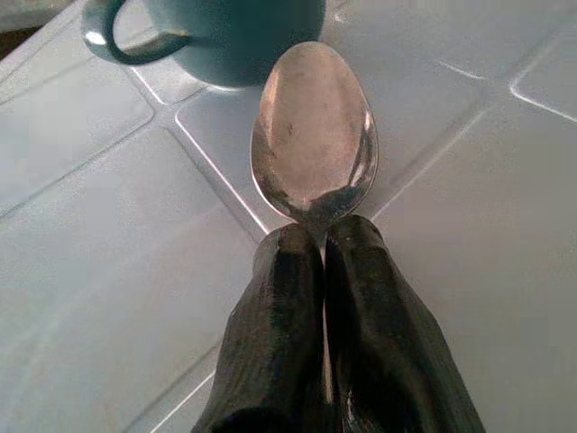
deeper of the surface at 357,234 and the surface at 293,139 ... The surface at 293,139.
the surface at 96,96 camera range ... 0.19 metres.
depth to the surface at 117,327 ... 0.10 metres.
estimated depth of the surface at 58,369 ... 0.10 metres.
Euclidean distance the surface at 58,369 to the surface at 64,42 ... 0.24 metres.
